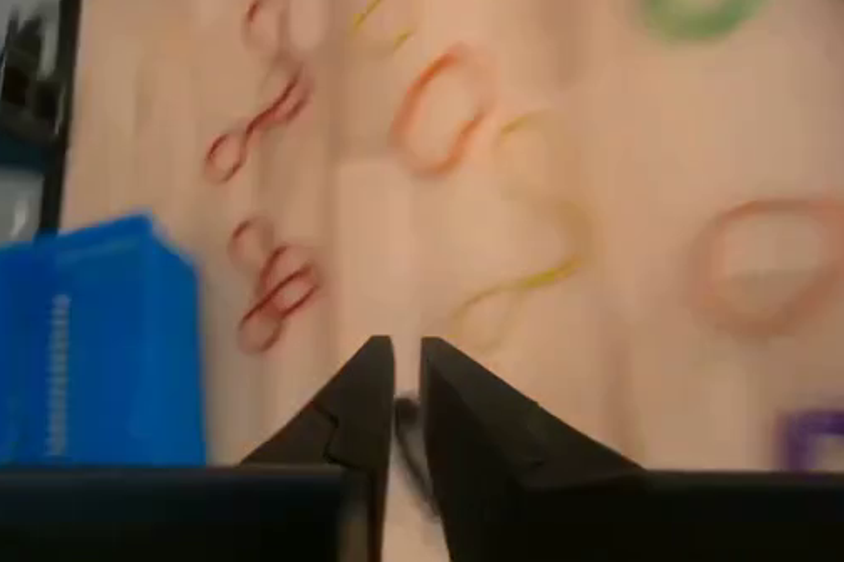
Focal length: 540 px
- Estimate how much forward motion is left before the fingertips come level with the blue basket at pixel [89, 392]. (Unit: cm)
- 18.4 cm
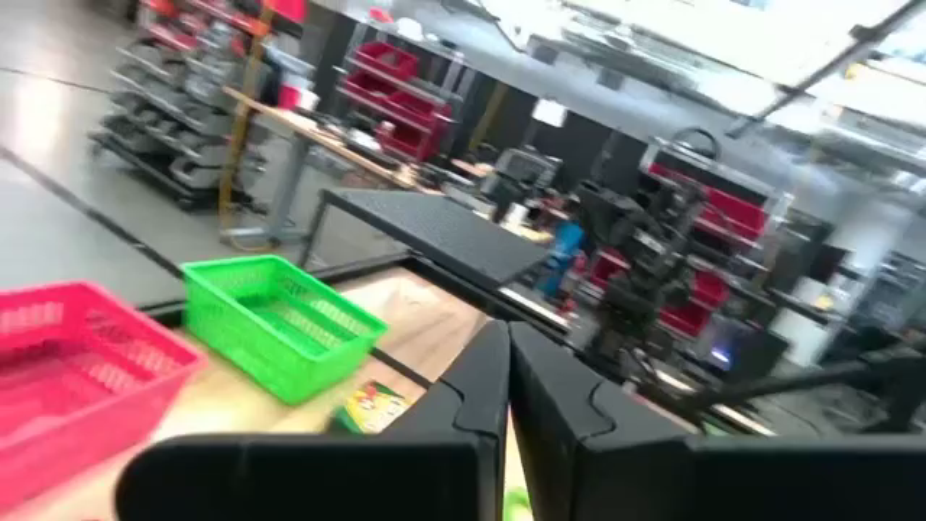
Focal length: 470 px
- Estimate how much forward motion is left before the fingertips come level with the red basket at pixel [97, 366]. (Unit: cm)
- 16.8 cm
